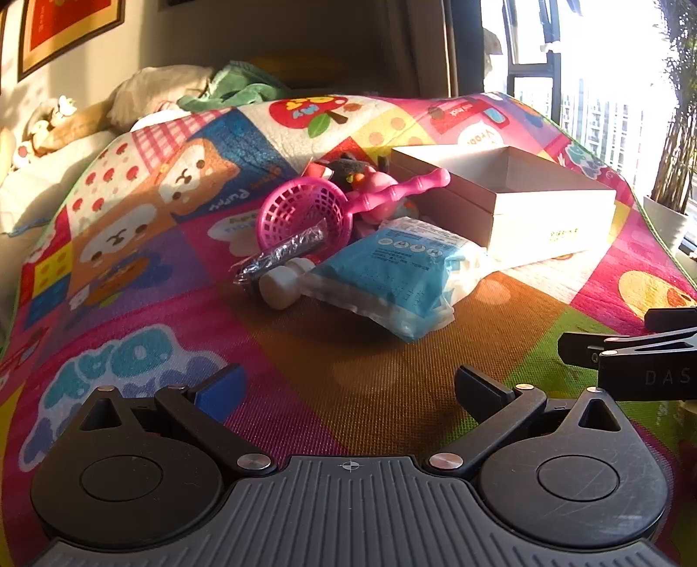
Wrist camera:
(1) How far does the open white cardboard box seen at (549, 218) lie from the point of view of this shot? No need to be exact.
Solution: roughly 247mm
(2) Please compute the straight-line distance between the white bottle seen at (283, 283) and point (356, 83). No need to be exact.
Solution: roughly 998mm
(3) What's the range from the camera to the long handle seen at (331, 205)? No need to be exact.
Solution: roughly 267mm
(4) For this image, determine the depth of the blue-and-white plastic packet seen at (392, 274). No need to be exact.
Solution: roughly 175mm
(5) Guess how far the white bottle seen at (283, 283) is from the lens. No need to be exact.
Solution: roughly 204mm
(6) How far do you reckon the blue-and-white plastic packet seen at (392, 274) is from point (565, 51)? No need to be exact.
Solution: roughly 2994mm
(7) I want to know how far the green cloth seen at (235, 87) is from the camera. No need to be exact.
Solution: roughly 831mm
